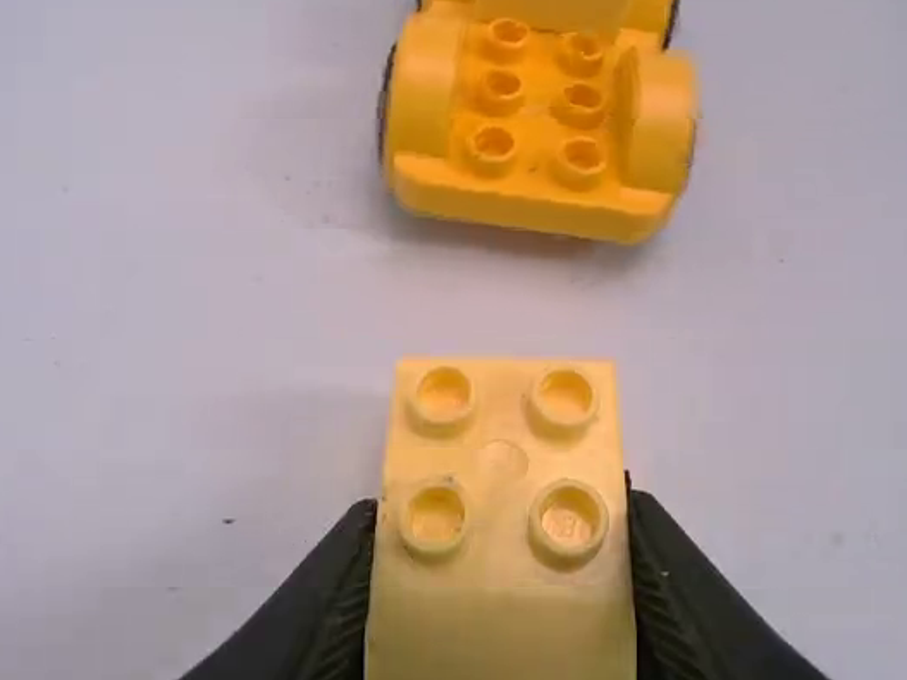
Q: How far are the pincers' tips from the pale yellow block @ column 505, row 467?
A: Around 1.1 cm to the pale yellow block @ column 505, row 467.
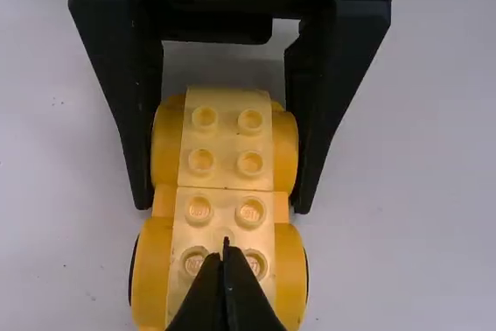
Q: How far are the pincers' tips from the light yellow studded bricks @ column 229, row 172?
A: Around 3.2 cm to the light yellow studded bricks @ column 229, row 172.
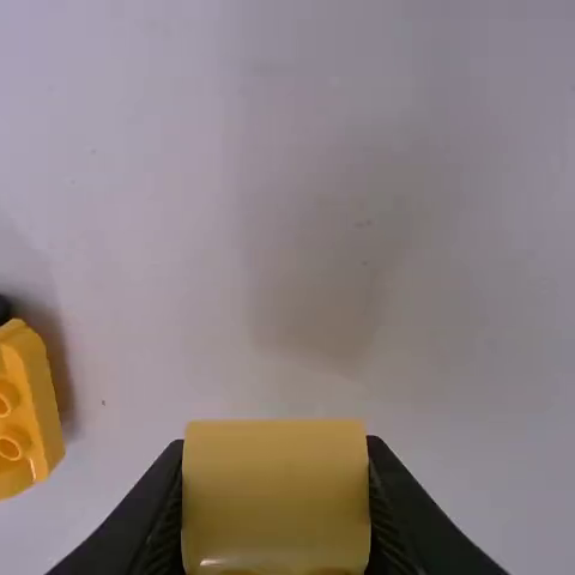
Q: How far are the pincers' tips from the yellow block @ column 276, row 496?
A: Around 1.9 cm to the yellow block @ column 276, row 496.
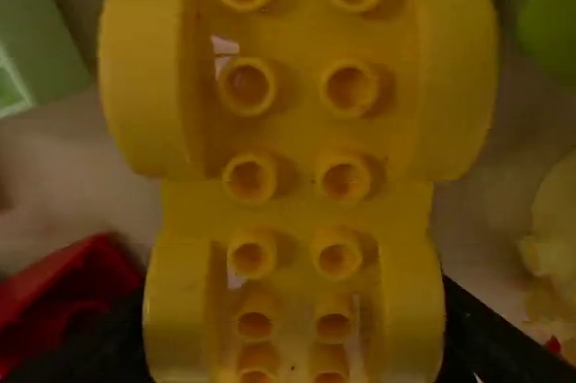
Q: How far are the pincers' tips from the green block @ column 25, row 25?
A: Around 8.0 cm to the green block @ column 25, row 25.
